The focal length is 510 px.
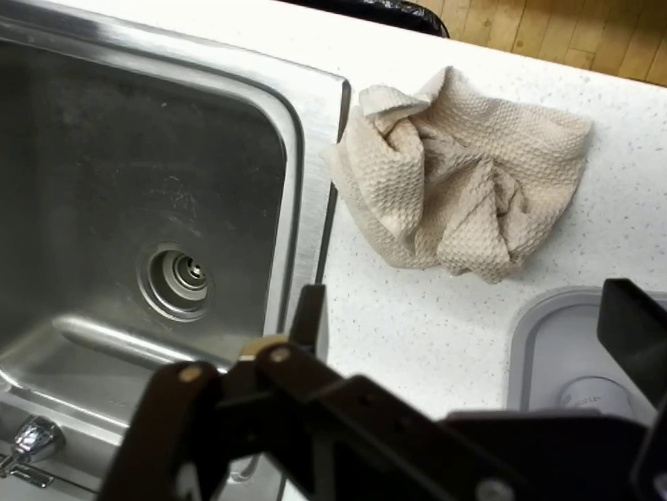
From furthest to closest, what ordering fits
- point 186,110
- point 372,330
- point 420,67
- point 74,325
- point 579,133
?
point 74,325 → point 186,110 → point 372,330 → point 420,67 → point 579,133

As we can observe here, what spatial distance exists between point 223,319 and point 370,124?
434 mm

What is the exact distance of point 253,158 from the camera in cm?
58.3

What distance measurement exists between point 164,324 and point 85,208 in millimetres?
185

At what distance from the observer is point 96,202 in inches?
26.73

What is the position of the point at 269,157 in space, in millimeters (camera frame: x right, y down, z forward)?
(-71, -104, 575)

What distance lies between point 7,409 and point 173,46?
0.538m

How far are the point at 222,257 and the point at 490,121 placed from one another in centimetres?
40.6

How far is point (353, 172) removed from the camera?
1.146ft

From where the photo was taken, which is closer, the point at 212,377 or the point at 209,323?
the point at 212,377

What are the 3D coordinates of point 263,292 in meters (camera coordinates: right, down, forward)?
(-0.088, 0.053, 0.651)

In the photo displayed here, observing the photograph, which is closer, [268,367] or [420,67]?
[268,367]

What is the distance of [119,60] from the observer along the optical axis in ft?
1.486

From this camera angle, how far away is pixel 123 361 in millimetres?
727

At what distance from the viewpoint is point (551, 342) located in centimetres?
42.2

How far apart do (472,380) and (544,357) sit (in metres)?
0.069

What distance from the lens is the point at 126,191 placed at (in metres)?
0.660

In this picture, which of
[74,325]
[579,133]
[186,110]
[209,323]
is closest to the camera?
[579,133]

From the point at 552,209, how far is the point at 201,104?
0.400 m

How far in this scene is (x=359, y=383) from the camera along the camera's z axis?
9.5 cm

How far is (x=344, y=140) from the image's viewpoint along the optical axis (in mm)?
371

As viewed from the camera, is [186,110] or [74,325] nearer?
[186,110]

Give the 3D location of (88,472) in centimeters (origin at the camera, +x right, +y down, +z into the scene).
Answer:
(-31.4, 28.5, 68.0)
